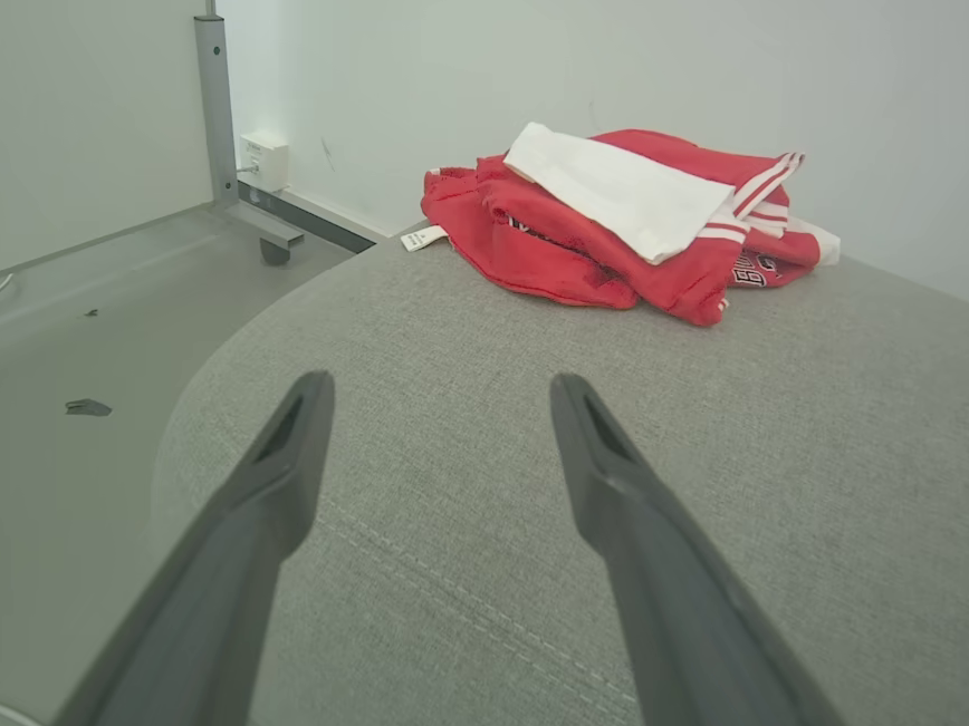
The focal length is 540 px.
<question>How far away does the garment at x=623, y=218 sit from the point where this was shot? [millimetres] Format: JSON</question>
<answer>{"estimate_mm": 327}</answer>
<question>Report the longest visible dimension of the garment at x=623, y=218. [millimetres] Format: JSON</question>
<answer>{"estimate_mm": 129}</answer>
